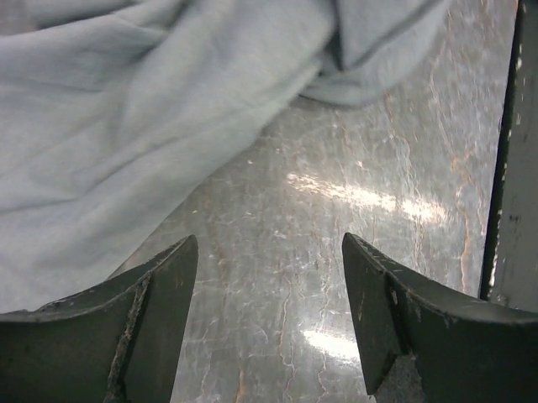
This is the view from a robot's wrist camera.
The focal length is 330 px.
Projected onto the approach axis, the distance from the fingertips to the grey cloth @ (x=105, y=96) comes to 17.3cm.
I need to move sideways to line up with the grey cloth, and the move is 14.5cm left.
